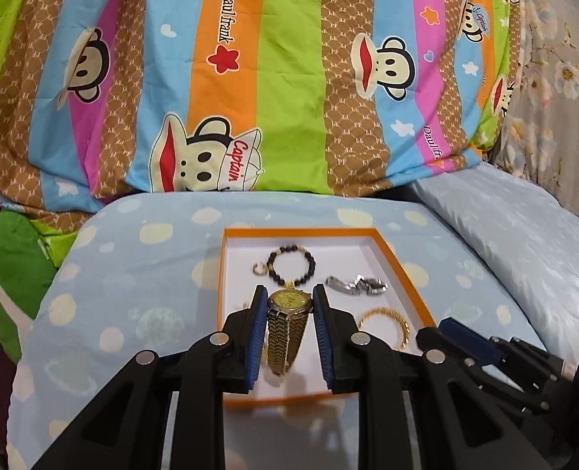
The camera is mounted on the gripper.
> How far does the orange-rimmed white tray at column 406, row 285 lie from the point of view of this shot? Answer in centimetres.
25.9 centimetres, roughly.
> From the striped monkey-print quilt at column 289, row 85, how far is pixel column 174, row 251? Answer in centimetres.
Roughly 38.7 centimetres in a straight line.
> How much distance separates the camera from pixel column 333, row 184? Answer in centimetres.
Roughly 47.4 centimetres.
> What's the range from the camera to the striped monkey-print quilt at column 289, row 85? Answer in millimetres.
Close to 442 millimetres.
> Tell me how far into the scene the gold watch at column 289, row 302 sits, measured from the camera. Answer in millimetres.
That's 118 millimetres.
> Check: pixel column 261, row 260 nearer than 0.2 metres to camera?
nope
